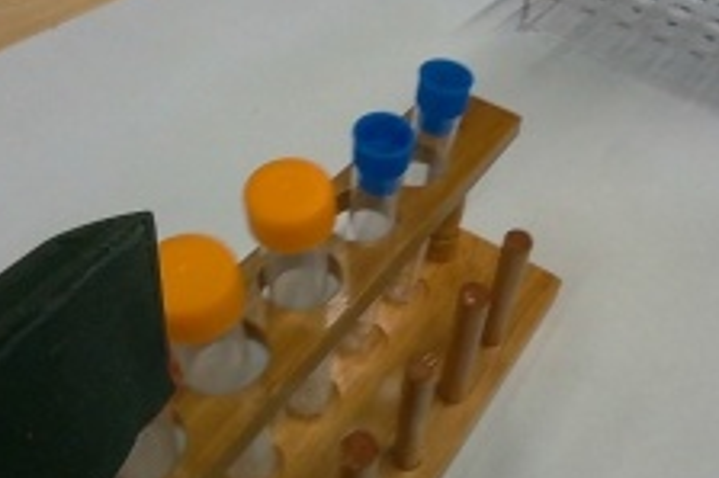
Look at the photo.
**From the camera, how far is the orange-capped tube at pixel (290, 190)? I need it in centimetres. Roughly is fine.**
16

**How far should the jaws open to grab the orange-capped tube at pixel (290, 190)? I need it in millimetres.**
17

